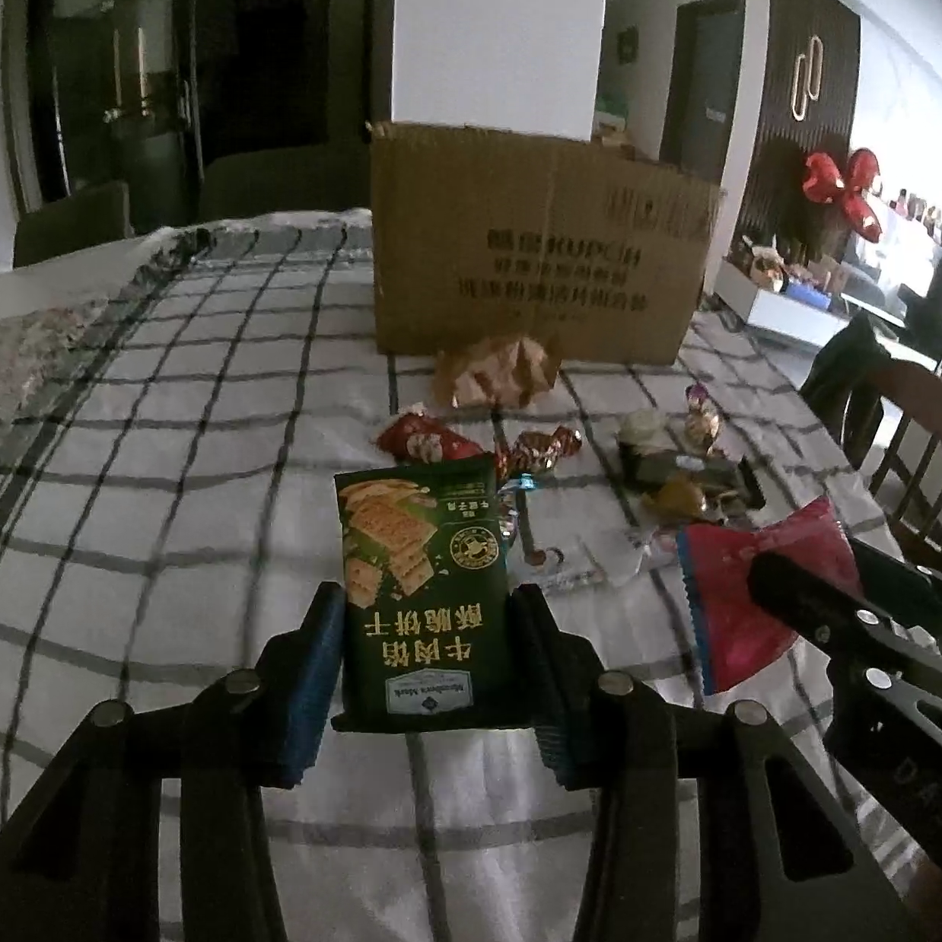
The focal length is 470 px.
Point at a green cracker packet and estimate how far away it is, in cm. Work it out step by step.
Position in the image: (419, 591)
Edges: (353, 606), (509, 589)
Span in the image = sqrt((509 - 353)^2 + (606 - 589)^2) = 157 px
Physical span ≈ 4.0 cm
Depth = focal length * physical span / span in the image = 470 * 4.0 / 157 = 12.0 cm
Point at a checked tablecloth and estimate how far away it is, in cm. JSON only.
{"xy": [128, 492], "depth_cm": 21.7}
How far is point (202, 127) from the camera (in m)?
1.12
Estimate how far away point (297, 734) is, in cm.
6.9
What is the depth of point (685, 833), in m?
0.11
